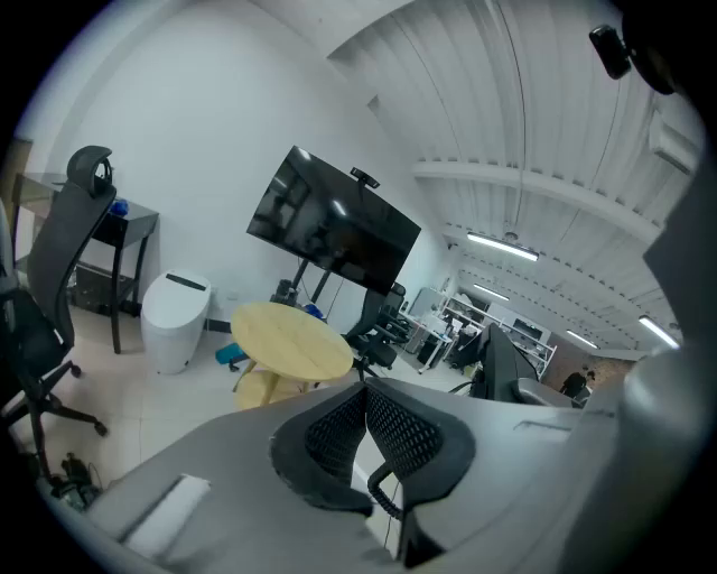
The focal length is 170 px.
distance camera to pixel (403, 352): 3.070 metres
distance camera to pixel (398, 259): 1.323 metres
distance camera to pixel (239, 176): 0.914 metres
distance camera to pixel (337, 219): 1.110 metres
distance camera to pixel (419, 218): 2.413 metres
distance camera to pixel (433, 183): 2.103 metres
